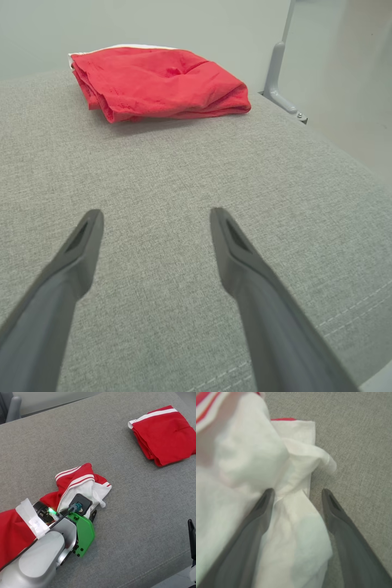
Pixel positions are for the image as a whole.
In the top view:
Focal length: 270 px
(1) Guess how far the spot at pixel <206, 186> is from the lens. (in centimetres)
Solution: 22.6 centimetres.
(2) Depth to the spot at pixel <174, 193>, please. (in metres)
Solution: 0.216 metres.
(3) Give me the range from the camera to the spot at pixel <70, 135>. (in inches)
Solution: 9.8 inches.
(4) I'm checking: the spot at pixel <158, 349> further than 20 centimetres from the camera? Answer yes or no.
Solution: No.
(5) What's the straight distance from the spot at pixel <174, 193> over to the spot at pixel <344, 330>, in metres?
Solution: 0.141 metres.
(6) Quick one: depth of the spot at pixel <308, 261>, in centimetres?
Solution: 19.8 centimetres.
